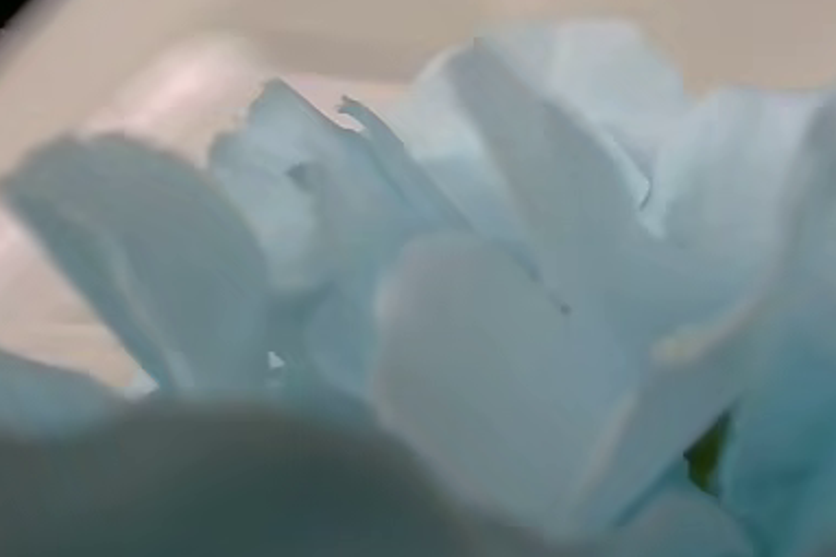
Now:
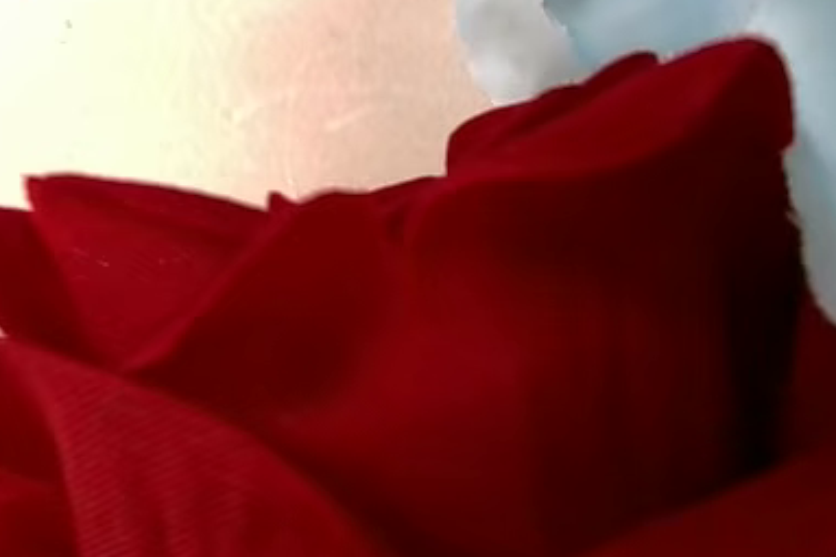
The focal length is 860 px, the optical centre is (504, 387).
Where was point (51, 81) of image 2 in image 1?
out of view
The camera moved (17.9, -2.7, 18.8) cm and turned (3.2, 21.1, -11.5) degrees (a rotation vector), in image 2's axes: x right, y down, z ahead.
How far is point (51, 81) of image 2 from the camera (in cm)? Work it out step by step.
Same point in image 1: out of view, so can't triangulate
Depth by eye ~ 10.7 cm
